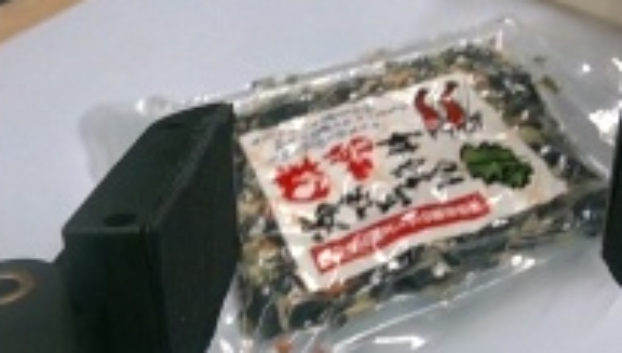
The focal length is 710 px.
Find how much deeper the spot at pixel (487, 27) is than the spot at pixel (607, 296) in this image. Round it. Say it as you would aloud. twelve centimetres
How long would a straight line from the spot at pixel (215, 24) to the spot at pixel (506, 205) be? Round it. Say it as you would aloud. twenty-three centimetres
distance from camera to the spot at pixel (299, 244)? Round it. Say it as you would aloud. twenty-nine centimetres
